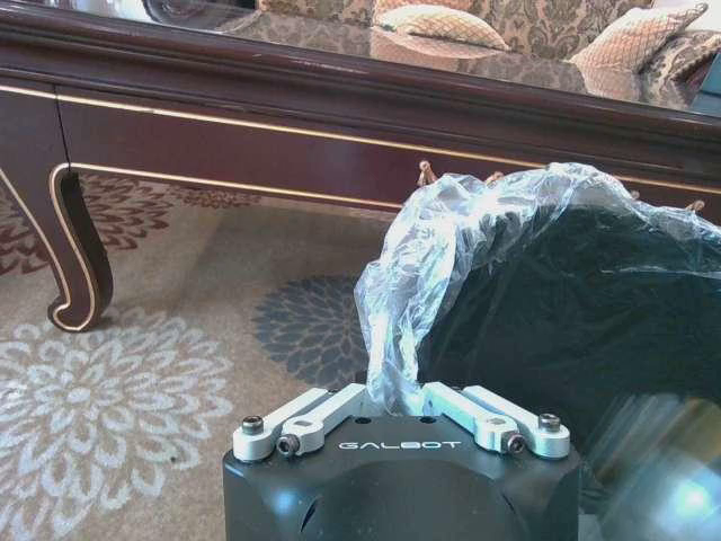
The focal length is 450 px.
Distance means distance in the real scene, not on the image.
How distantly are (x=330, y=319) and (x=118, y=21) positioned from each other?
0.61 m

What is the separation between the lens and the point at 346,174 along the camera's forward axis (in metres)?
0.65

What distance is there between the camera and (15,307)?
818 millimetres

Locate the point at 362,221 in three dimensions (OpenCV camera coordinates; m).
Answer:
(0.000, -0.169, 1.366)

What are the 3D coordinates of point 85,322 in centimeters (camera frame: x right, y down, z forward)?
(-49.0, 8.2, 77.8)

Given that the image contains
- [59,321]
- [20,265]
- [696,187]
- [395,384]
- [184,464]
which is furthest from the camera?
[20,265]

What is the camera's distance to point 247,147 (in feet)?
2.03

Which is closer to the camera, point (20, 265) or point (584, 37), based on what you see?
point (20, 265)

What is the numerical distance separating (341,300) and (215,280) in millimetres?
284

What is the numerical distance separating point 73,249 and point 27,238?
439mm

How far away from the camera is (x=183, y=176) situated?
0.64 m

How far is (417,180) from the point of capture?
0.65m

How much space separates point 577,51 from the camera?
84.62 inches

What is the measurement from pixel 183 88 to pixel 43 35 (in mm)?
157

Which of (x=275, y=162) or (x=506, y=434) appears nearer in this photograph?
(x=506, y=434)

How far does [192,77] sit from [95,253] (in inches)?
14.13

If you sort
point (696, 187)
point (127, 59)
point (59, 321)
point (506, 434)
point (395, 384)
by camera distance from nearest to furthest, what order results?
1. point (506, 434)
2. point (395, 384)
3. point (127, 59)
4. point (696, 187)
5. point (59, 321)

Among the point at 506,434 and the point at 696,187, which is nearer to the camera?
the point at 506,434

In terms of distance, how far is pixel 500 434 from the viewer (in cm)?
14.0

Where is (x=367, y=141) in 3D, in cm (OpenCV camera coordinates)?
(0.8, -18.9, 62.0)

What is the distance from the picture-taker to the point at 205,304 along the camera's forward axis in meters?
0.91

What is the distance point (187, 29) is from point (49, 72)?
0.20 metres

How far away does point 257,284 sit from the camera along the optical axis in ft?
3.26
